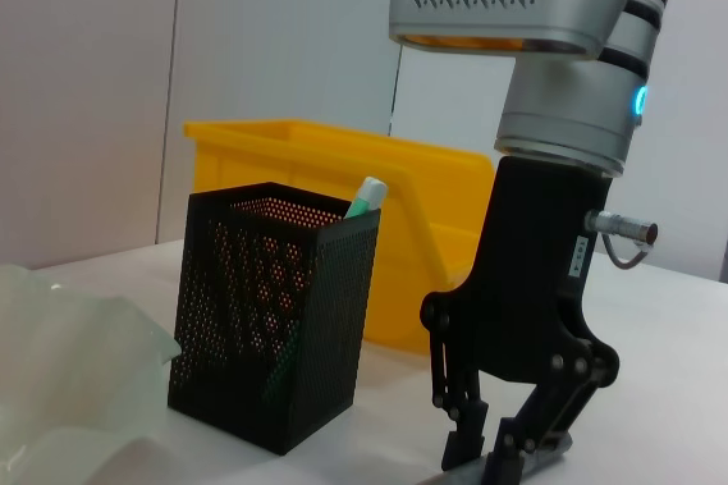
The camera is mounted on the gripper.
<question>The pen holder at (275, 312) width? Tell me briefly.</question>
<answer>About 9.7 cm across.</answer>
<question>Is the trash can at (314, 172) or the pen holder at (275, 312) the nearer one? Answer in a sentence.</question>
<answer>The pen holder is in front.</answer>
<question>The pen holder at (275, 312) length? Tell me briefly.</question>
<answer>Approximately 13.5 cm.</answer>
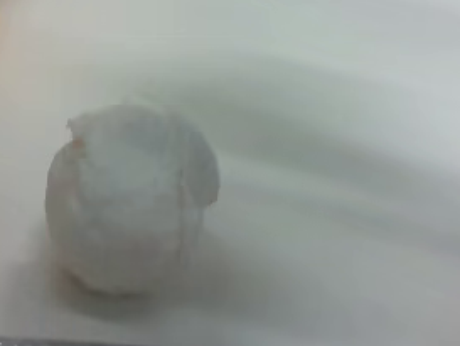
<question>The paper ball at (130, 193) width? Tell me briefly.</question>
<answer>About 4.5 cm across.</answer>
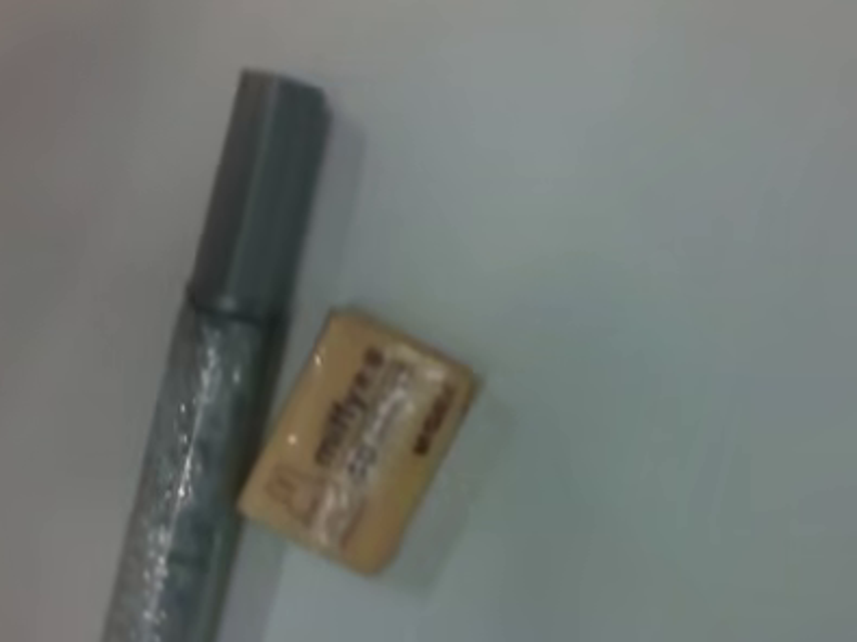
<question>The tan eraser at (356, 437) width? Tell me briefly.</question>
<answer>About 2.3 cm across.</answer>
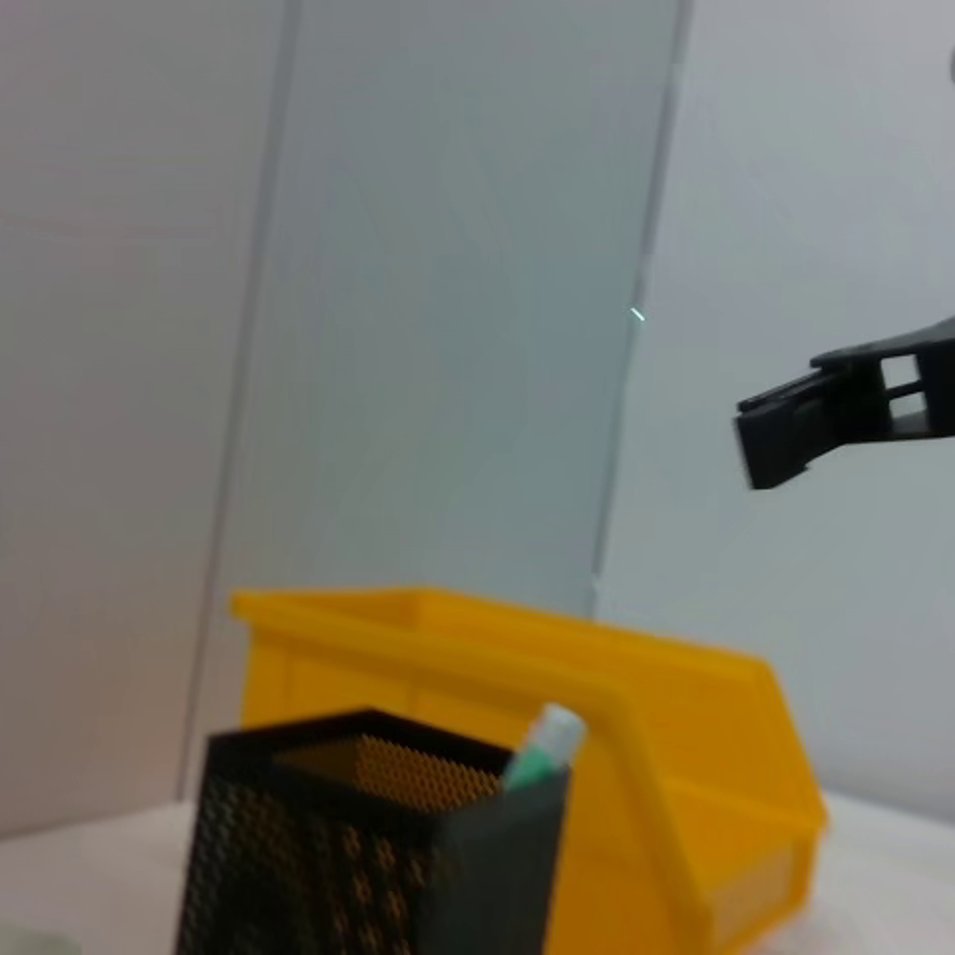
<question>The glue stick at (544, 743) width? Tell me briefly.</question>
<answer>About 1.4 cm across.</answer>
